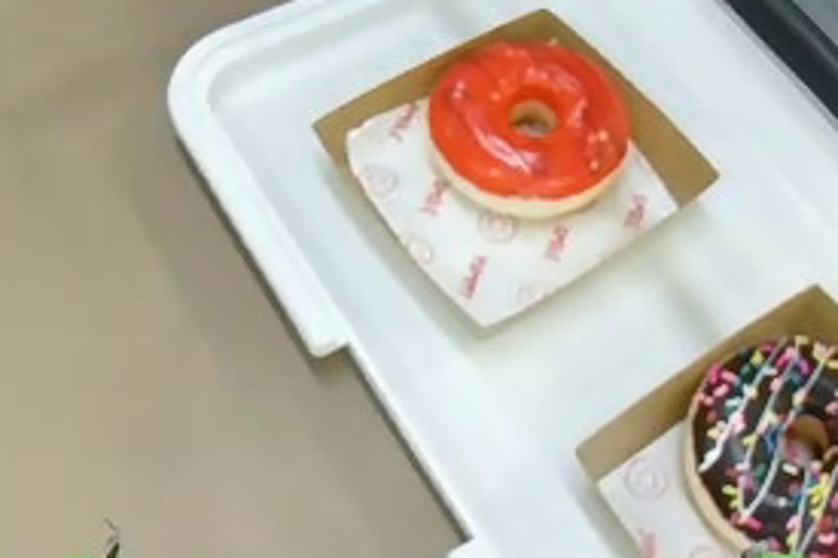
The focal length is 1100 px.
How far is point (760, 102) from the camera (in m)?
0.551
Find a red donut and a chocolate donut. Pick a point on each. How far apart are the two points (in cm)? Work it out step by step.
Red donut: at (531, 120), depth ≈ 50.0 cm
Chocolate donut: at (793, 465), depth ≈ 41.4 cm
Gap across the image ≈ 17.5 cm
Depth gap = 50.0 - 41.4 = 8.6 cm
Distance = sqrt(gap across the image^2 + depth gap^2) = sqrt(17.5^2 + 8.6^2) = 19.5 cm
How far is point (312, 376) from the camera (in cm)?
46.8
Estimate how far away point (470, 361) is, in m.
0.469
